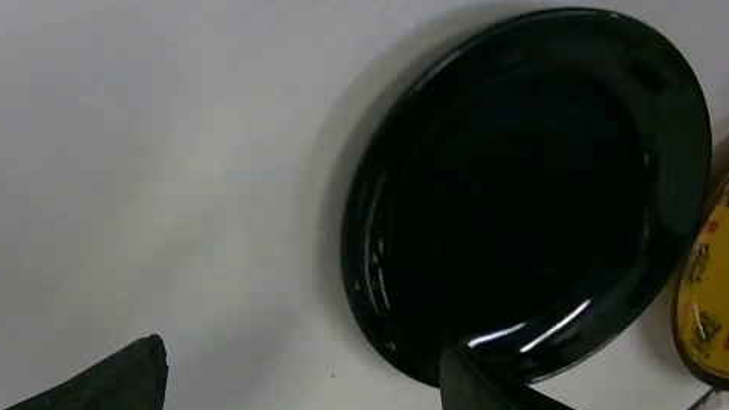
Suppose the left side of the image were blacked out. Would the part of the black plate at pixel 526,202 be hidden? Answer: no
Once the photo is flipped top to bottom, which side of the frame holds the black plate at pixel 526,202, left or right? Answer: right
